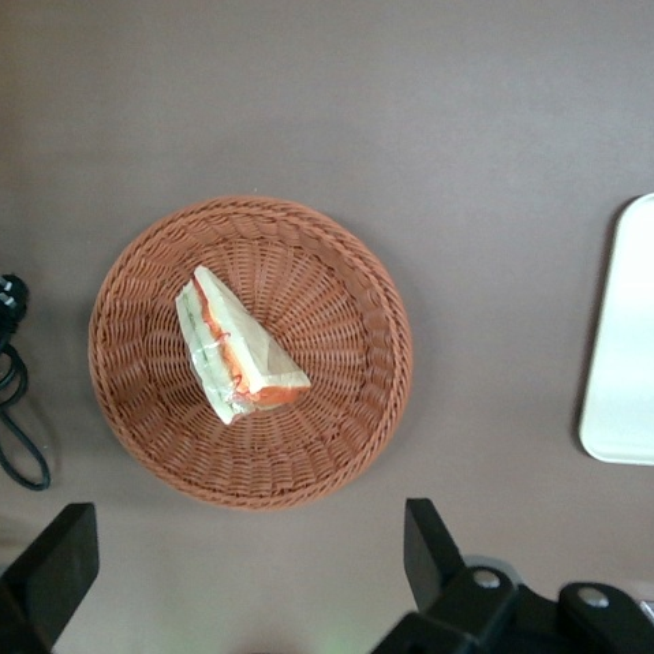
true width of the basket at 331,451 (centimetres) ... 29.0
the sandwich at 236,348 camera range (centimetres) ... 42.4
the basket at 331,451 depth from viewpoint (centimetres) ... 51.7
